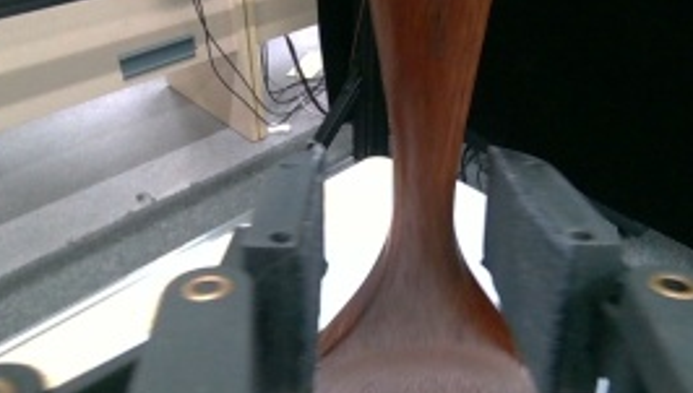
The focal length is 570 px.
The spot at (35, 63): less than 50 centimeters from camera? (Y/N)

N

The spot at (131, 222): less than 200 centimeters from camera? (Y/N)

Y

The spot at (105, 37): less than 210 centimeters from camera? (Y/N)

Y

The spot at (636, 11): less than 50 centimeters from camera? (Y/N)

N

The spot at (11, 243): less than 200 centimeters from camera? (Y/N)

Y

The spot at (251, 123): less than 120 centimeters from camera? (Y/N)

N

